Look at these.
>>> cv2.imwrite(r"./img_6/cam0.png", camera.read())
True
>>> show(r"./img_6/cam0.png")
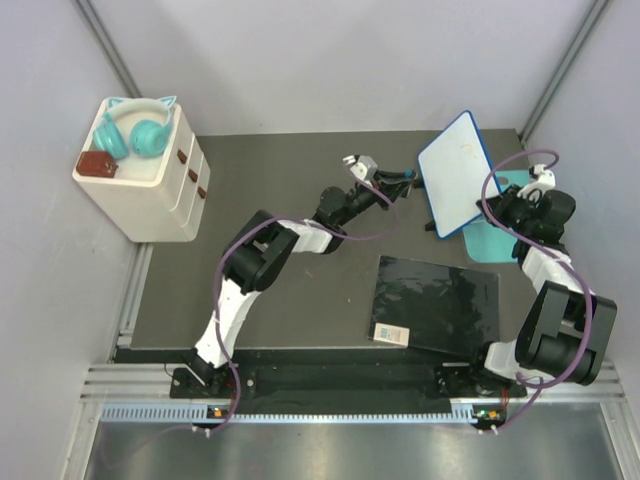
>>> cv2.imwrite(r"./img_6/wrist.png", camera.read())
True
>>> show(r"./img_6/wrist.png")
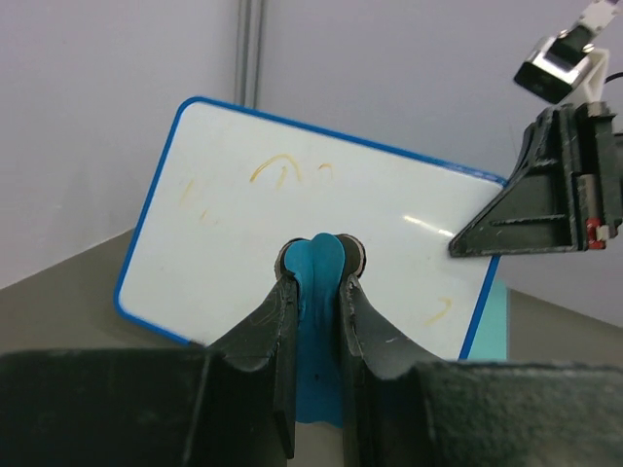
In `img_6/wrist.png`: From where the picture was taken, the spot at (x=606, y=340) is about 456 millimeters away.
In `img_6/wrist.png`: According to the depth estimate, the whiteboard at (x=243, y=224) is 334 millimeters from the camera.
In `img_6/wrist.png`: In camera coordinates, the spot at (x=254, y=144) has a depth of 337 millimeters.
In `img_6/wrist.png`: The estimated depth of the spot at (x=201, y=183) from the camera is 348 millimeters.
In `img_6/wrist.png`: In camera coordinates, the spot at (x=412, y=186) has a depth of 303 millimeters.
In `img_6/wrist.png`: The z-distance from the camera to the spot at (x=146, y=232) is 361 millimeters.
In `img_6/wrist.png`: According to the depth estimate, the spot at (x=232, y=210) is 337 millimeters from the camera.
